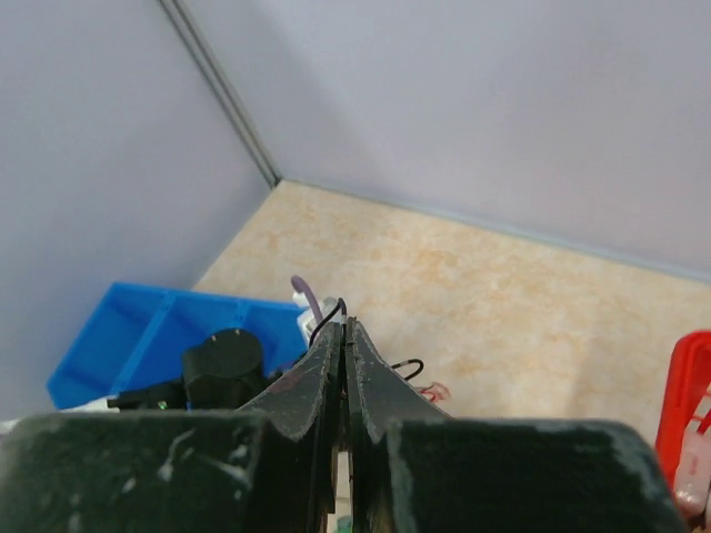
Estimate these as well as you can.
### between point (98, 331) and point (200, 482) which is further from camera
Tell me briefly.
Point (98, 331) is further.

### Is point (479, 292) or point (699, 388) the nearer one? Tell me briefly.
point (699, 388)

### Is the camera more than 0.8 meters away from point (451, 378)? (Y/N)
N

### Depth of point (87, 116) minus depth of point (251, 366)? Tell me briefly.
0.303 meters more distance.

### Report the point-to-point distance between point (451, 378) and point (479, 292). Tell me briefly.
Somewhere around 0.152 meters.

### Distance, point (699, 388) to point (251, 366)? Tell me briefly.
Straight line: 0.383 meters.

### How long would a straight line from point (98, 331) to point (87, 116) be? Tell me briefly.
Just about 0.365 meters.

